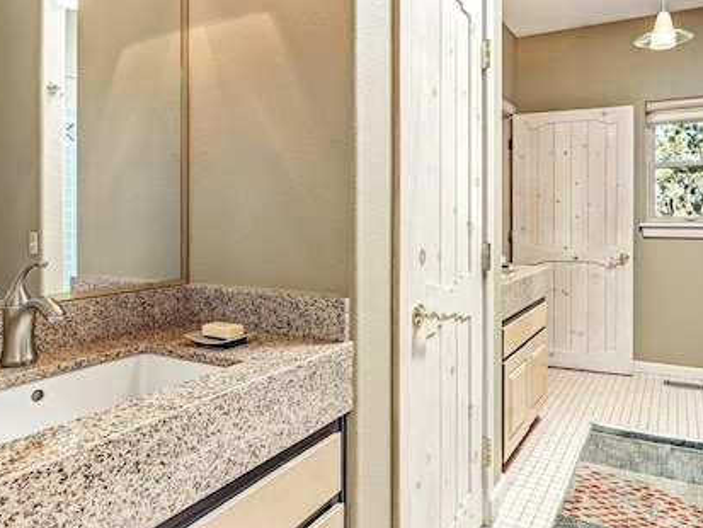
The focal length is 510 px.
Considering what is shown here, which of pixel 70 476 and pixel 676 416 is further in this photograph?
pixel 676 416

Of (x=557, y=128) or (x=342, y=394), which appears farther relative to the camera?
(x=557, y=128)

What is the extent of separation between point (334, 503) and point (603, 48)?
3.99 meters

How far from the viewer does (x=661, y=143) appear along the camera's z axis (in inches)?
146

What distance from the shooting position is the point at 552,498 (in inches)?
86.8

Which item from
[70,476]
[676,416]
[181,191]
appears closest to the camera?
[70,476]

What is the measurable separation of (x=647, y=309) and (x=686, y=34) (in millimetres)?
2076

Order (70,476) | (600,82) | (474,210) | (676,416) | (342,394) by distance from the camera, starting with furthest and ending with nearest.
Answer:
(600,82)
(676,416)
(474,210)
(342,394)
(70,476)

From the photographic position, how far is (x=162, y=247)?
1519mm

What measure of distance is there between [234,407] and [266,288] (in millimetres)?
478

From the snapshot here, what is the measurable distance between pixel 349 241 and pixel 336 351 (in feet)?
0.83

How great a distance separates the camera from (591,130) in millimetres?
3796

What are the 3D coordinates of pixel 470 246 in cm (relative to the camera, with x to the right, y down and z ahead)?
(44, -7, 184)

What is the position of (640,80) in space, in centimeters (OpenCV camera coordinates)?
(224, -142, 366)

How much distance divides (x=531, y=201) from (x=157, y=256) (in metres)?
3.33

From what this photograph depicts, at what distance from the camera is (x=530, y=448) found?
2.68m

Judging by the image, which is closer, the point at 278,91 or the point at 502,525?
the point at 278,91

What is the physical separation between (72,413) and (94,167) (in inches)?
24.3

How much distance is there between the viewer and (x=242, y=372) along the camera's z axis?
1022 millimetres

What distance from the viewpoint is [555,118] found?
12.9ft

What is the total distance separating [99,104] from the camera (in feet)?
4.64

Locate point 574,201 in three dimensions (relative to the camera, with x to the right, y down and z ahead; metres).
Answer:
(1.79, -0.50, 3.92)

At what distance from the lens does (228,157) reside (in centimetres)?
143
